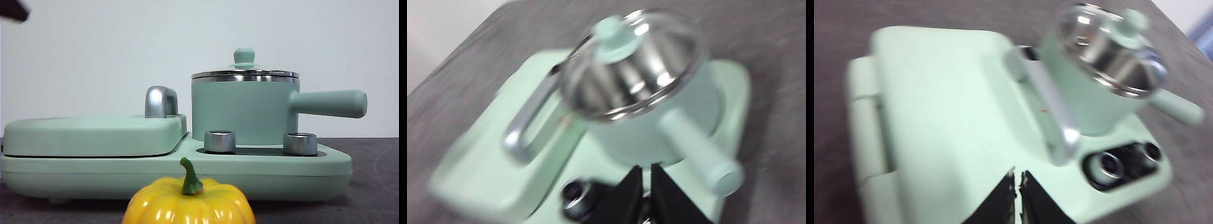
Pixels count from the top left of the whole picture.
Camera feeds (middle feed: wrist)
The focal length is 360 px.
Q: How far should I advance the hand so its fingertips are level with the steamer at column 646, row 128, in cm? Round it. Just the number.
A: 18
